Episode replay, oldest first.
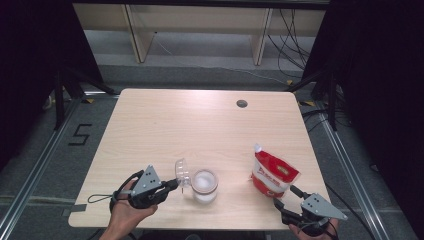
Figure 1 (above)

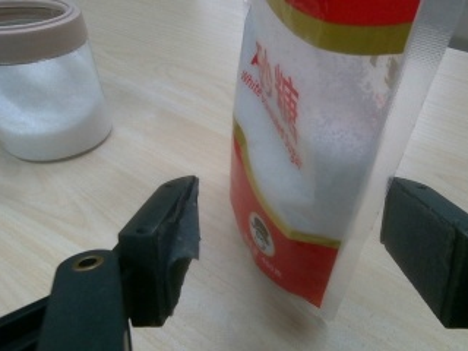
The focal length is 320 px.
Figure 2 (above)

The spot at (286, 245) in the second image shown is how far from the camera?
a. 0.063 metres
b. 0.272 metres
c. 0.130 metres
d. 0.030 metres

c

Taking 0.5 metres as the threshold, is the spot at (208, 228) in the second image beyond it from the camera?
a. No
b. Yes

a

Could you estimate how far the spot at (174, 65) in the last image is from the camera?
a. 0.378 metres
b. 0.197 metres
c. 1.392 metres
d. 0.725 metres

a

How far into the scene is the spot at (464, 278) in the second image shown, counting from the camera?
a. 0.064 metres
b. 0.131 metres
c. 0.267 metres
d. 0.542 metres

a

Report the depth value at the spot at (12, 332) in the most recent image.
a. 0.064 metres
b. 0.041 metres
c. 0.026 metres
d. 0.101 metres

a

